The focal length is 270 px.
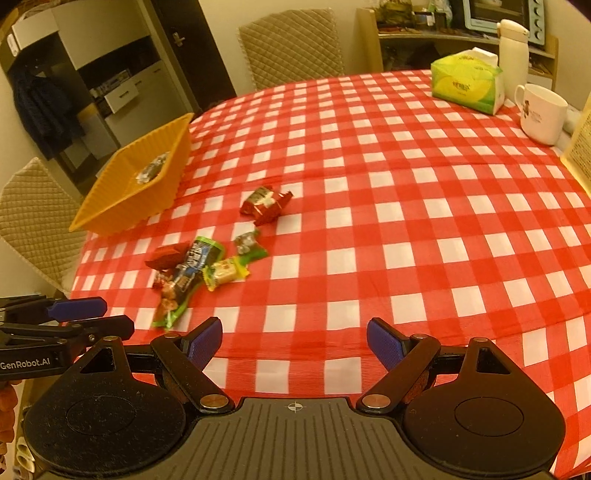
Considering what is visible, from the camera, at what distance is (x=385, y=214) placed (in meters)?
0.284

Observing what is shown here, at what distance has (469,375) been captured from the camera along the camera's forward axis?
2.39 inches

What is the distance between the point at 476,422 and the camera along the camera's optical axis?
4.3cm

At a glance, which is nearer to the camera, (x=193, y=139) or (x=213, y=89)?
(x=193, y=139)

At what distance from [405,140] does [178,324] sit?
38.4 cm

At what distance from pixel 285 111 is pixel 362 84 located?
7.98 inches

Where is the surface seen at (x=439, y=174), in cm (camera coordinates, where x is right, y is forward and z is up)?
(18.0, 30.1, 10.1)

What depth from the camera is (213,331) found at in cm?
11.6

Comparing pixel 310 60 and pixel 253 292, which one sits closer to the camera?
pixel 253 292

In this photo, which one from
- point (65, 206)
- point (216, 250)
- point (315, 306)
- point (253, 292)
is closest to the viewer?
point (315, 306)

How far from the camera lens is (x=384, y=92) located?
0.483 m

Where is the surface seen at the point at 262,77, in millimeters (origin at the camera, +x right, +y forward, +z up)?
(-151, 1088, 825)

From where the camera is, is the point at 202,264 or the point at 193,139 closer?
the point at 202,264

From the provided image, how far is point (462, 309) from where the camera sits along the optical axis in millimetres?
200

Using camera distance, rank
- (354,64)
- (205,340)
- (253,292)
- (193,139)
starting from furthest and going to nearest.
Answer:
(354,64) > (193,139) > (253,292) > (205,340)

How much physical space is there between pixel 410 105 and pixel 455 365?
19.45 inches

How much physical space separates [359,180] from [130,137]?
2493 mm

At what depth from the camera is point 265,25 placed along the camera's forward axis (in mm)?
899

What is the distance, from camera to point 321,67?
3.399 ft

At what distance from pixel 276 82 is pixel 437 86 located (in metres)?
0.921

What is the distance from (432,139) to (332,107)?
0.216 m

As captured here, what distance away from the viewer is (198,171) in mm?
453

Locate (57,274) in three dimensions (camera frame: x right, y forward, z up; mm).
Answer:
(-1131, 955, -91)
